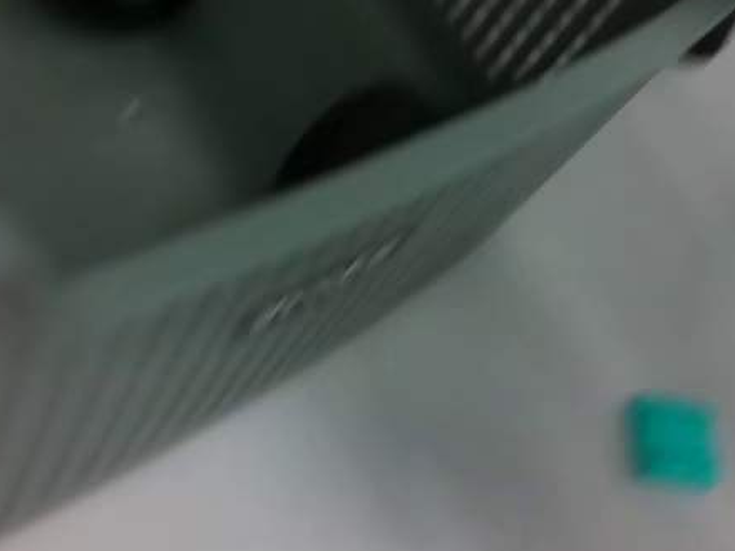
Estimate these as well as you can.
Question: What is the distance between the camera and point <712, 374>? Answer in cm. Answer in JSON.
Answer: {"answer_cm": 44.1}

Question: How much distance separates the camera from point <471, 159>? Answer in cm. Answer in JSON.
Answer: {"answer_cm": 21.4}

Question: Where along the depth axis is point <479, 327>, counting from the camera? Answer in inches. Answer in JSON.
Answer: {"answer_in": 15.8}

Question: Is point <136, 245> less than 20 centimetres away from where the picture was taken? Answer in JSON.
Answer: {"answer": false}

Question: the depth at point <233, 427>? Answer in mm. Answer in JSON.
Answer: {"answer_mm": 338}

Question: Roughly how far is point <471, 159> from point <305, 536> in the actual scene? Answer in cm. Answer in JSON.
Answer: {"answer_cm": 16.5}

